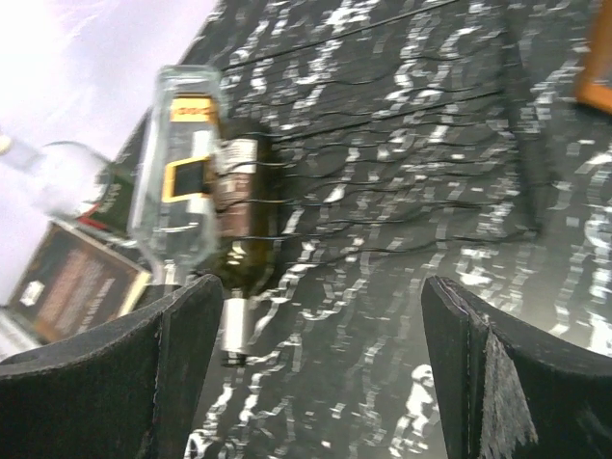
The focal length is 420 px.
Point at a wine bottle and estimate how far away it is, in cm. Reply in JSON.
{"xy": [72, 183], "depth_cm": 47.1}
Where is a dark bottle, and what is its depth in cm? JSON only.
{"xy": [240, 264], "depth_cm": 44.8}
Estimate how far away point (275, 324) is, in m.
0.488
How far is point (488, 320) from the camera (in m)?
0.099
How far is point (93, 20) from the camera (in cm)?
60.2
